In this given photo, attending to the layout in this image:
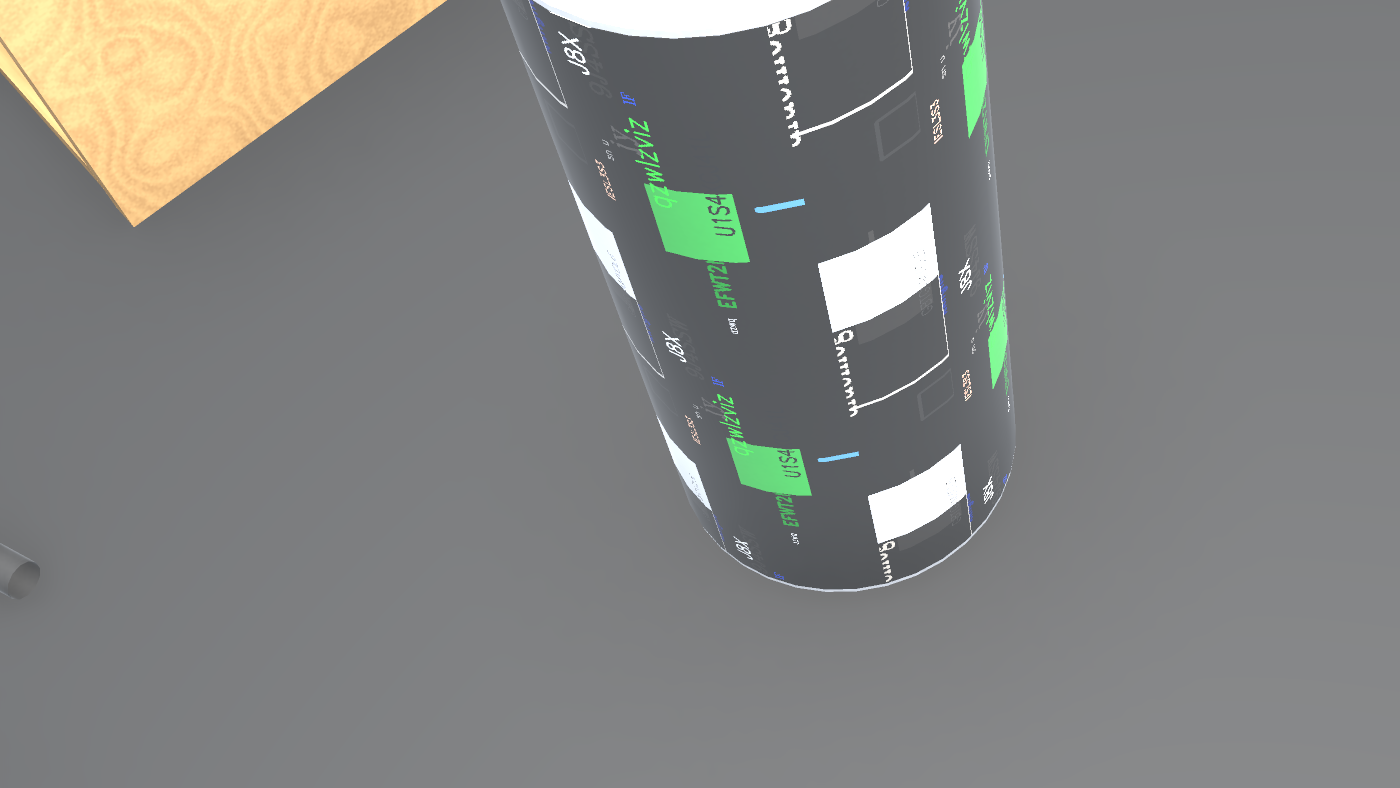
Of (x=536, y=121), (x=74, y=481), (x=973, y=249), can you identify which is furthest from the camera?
(x=536, y=121)

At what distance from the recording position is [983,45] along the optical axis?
22.8 centimetres

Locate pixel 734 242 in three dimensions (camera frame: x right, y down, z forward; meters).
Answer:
(0.004, -0.017, 0.224)

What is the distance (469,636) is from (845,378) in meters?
0.092

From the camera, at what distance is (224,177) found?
37.0cm

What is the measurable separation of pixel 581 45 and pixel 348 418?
149 millimetres

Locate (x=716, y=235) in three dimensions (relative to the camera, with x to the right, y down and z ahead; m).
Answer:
(0.002, -0.018, 0.223)

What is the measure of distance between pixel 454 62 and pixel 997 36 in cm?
10.2

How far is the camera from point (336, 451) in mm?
334

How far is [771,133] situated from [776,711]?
0.378 ft

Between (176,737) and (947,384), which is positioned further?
(176,737)

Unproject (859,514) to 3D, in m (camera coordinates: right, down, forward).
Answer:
(0.022, 0.017, 0.279)

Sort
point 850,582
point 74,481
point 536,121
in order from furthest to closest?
point 536,121 → point 74,481 → point 850,582

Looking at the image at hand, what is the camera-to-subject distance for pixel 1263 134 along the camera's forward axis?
33.4 cm

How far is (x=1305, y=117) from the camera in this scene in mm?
335

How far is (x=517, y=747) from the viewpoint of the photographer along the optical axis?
0.300m

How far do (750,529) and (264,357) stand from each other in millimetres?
105

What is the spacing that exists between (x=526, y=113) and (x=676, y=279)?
14.0 cm

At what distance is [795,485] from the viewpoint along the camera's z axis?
10.69 inches

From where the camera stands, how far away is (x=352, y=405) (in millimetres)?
338

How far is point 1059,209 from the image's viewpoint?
33.4 centimetres

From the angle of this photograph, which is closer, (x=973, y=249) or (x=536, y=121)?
(x=973, y=249)

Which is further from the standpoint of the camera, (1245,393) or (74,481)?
(74,481)
